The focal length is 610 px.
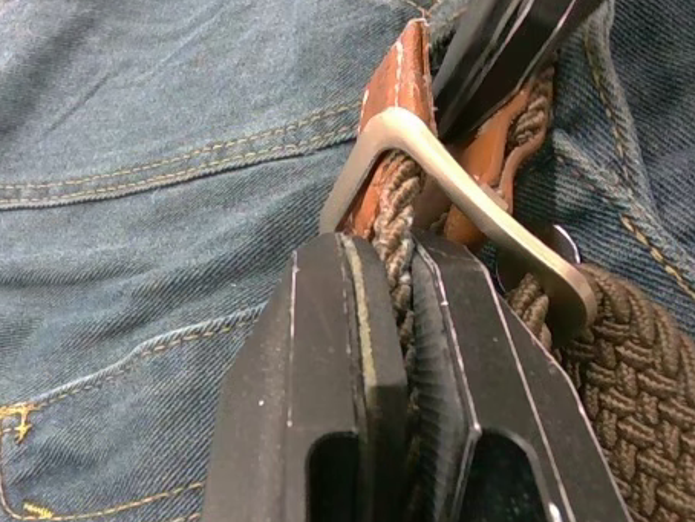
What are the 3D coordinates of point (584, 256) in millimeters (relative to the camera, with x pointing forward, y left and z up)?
(109, -42, 1)

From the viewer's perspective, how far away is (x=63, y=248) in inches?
7.53

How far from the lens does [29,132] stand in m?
0.225

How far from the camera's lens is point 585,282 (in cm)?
8.2

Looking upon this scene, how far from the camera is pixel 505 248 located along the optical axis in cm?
8.5

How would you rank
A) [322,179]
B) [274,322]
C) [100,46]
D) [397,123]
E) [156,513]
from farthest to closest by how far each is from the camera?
[100,46] → [322,179] → [156,513] → [397,123] → [274,322]

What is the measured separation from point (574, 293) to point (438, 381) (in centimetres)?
2.8

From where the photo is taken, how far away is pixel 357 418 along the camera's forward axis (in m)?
0.059

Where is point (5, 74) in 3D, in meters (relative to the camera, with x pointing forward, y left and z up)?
(0.233, 0.136, 0.074)

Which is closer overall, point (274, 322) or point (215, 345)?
point (274, 322)

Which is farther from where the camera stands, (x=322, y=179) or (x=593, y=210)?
(x=322, y=179)

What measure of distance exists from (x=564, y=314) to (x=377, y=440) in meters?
0.036

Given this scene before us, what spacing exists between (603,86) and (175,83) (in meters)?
0.156

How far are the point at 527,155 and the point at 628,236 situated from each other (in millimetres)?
24

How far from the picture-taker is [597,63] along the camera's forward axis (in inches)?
4.62

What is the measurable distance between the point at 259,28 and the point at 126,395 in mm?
136

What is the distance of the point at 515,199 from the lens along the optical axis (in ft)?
0.383

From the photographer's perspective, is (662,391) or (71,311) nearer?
(662,391)

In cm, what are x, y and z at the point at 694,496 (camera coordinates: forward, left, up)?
(7.2, -4.1, -2.8)

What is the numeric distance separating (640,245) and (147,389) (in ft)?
0.356

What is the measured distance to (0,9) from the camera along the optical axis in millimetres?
253

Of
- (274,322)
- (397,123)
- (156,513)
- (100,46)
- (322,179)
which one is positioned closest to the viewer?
(274,322)

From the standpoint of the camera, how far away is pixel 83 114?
226 millimetres
